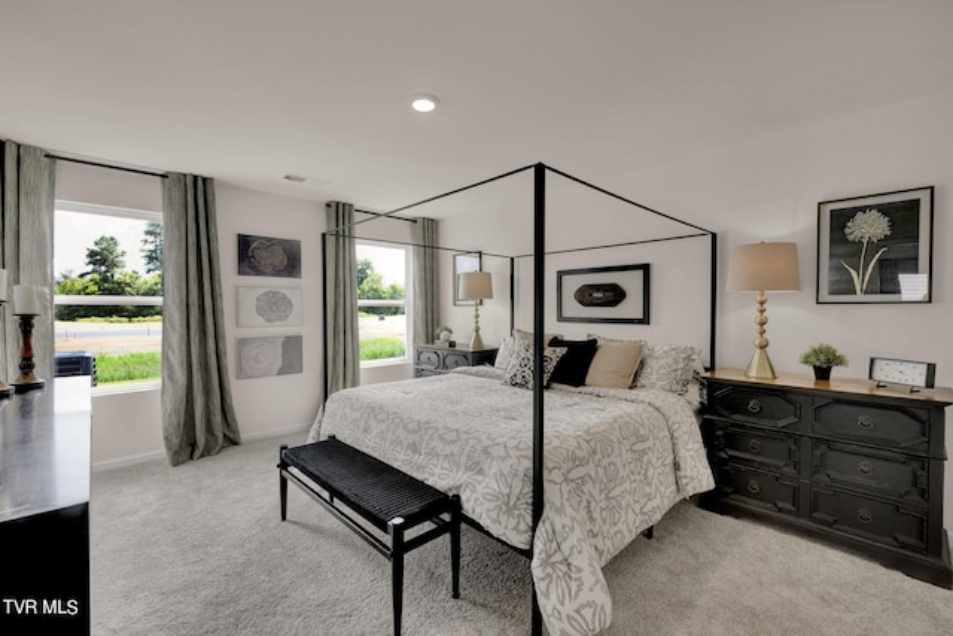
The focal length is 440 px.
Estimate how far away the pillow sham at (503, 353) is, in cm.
385.7
